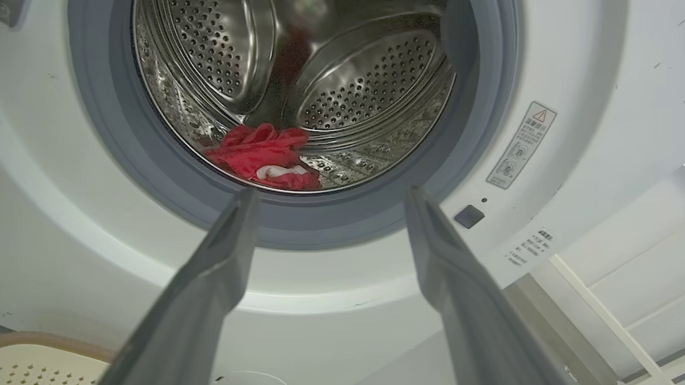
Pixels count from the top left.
Operator: Which of the point at (352,225) or the point at (288,13) is the shorter distance from the camera? Reply in plain English.
Robot: Should be the point at (352,225).
Operator: Give an estimate of the distance between the point at (352,225) and the point at (152,235). Reply in plain English.
Robot: Roughly 8 in.
Operator: What's the camera's distance to the point at (152,235)? Reply in plain English.
Robot: It's 15 in away.
Operator: Quick one: the point at (297,88) nearer the lens than the point at (637,43)?
Robot: No
Operator: Report the depth value at the point at (409,290). Reply in plain English.
Robot: Around 16 in.
